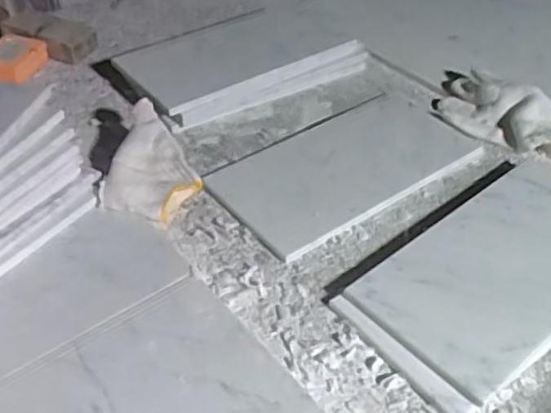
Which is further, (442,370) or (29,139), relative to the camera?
(29,139)

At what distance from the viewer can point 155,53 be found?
86.8 centimetres

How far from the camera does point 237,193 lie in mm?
695

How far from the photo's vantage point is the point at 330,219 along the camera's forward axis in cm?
66.8

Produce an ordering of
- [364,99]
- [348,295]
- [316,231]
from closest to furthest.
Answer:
[348,295]
[316,231]
[364,99]

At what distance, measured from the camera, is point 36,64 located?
0.891 m

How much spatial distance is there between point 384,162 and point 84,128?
1.213ft

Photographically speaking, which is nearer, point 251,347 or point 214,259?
point 251,347

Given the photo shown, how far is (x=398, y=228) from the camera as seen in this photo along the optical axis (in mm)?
681

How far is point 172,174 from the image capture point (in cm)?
69.3

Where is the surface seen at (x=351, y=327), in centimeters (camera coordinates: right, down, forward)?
(6.8, 10.9, 57.1)

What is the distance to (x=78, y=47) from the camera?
36.41 inches

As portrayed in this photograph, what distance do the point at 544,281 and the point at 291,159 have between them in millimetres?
302

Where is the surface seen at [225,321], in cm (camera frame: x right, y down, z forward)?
(-4.5, 10.3, 56.7)

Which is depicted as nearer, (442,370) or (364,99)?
(442,370)

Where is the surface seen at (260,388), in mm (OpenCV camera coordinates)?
(-12, 148, 517)

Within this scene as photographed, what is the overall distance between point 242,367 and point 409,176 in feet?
1.024

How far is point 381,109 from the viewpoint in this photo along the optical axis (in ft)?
2.745

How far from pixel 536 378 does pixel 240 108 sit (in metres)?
0.470

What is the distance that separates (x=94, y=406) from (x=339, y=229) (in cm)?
29.8

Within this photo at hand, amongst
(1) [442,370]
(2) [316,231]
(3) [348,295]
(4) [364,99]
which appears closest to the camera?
(1) [442,370]

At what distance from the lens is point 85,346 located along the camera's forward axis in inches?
21.20

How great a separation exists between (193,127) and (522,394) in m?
0.476
